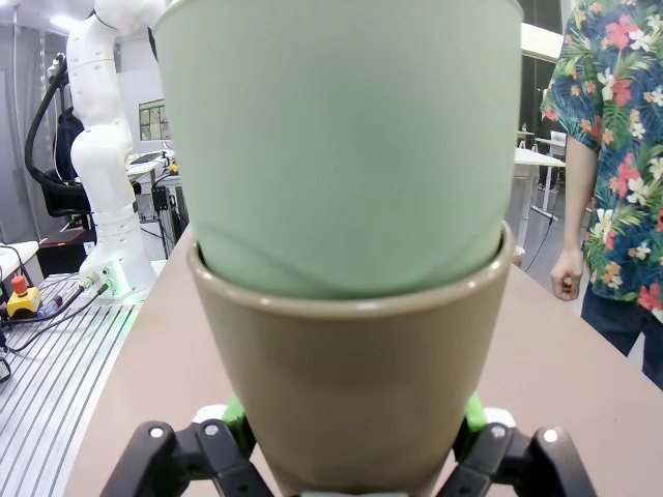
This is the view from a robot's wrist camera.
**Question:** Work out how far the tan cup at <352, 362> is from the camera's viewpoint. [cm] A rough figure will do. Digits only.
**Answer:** 7

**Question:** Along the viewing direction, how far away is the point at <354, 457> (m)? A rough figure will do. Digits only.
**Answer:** 0.08

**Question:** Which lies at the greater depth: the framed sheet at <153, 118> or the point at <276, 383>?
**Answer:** framed sheet at <153, 118>

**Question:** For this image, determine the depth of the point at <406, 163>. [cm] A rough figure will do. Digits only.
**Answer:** 5

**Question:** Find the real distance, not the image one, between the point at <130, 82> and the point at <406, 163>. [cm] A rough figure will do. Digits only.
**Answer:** 466

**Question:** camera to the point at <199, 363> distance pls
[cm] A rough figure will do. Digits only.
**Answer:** 38

